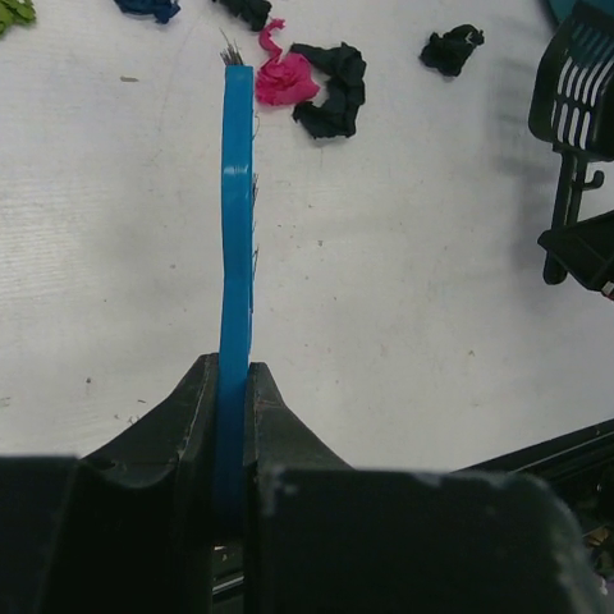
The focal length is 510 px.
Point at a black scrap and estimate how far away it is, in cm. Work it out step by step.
Location: (447, 54)
Opposite edges: (433, 32), (466, 58)
Span in pixels = √((466 - 433)² + (58 - 32)²) = 42 px
Real span ≈ 3.7 cm
Distance from the camera = focal length · real span / span in pixels = 510 · 3.7 / 42 = 44.9 cm
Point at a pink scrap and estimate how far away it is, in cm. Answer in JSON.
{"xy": [284, 82], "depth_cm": 37.9}
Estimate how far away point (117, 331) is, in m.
0.345
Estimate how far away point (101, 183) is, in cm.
34.0
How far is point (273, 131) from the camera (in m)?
0.390
